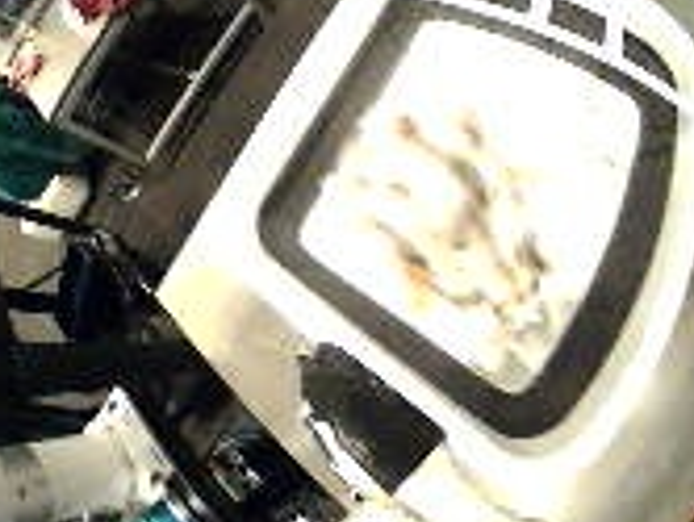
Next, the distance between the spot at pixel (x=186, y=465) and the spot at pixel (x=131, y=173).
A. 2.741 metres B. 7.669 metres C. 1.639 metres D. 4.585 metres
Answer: C. 1.639 metres
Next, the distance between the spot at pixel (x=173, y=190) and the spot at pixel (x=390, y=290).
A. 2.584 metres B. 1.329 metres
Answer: B. 1.329 metres
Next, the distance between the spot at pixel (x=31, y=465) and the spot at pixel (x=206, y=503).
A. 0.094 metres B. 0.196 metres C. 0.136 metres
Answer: B. 0.196 metres
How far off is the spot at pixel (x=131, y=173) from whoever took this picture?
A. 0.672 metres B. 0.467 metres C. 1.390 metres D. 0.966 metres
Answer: C. 1.390 metres
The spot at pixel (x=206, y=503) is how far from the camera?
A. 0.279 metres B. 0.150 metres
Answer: A. 0.279 metres
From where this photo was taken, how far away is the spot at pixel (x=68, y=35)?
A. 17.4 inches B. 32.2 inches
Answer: B. 32.2 inches
